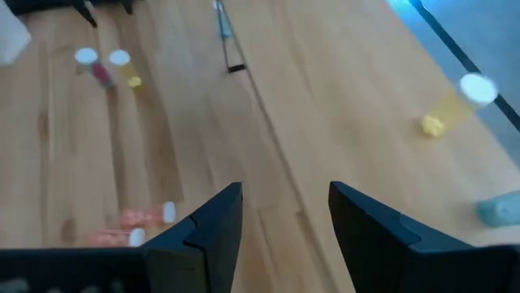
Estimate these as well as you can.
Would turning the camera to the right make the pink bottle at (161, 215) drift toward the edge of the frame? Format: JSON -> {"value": "yes"}
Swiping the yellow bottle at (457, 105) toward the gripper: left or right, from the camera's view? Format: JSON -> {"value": "left"}
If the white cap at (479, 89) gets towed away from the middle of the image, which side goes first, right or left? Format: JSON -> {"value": "right"}
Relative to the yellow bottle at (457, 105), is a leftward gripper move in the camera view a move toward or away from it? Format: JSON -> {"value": "away from"}
